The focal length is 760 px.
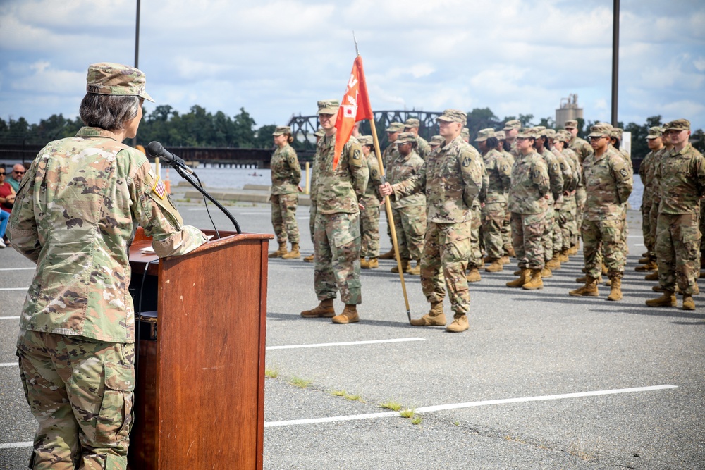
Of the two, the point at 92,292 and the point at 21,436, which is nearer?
the point at 92,292

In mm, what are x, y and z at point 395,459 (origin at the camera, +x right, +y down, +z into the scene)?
(224, 1179, 4016)

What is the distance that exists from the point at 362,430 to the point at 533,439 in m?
0.98

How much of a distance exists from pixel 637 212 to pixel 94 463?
26160 mm

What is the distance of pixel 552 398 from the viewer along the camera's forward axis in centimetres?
519

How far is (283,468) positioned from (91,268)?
1.75 m

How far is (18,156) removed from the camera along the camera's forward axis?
1817 inches

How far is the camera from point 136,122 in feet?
9.19

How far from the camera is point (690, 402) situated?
517cm

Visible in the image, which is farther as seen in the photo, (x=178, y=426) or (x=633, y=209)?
(x=633, y=209)

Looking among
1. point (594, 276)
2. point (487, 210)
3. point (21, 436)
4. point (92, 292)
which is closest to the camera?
point (92, 292)

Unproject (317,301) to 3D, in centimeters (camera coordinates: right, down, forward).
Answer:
(-41, 79, 900)

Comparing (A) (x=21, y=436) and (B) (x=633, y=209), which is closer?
(A) (x=21, y=436)

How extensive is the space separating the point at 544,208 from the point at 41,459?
911 cm

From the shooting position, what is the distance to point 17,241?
275 centimetres

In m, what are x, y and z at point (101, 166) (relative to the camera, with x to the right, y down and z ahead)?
(-0.85, -0.23, 2.60)

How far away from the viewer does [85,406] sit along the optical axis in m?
2.61

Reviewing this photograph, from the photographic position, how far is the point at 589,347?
685 cm

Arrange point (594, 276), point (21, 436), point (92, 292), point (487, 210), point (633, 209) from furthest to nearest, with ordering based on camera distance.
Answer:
point (633, 209), point (487, 210), point (594, 276), point (21, 436), point (92, 292)

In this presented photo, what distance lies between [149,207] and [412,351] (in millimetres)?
4197

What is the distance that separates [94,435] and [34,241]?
0.72m

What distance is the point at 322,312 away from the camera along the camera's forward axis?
26.3 feet

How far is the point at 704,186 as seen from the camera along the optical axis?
880 centimetres
